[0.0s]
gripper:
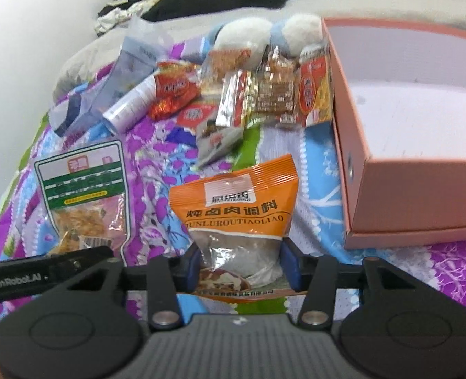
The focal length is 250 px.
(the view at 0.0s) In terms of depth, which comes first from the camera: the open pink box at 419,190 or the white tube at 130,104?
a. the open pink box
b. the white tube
a. the open pink box
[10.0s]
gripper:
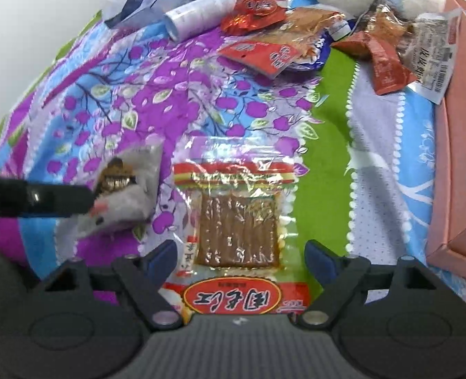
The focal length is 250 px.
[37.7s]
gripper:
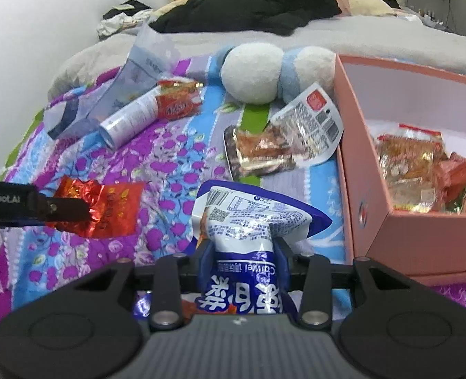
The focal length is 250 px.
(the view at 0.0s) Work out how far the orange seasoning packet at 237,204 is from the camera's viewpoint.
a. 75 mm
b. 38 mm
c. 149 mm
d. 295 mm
c. 149 mm
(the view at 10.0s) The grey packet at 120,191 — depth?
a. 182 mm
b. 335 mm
a. 182 mm
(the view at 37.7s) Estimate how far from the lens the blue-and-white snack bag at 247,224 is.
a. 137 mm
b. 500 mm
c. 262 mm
a. 137 mm
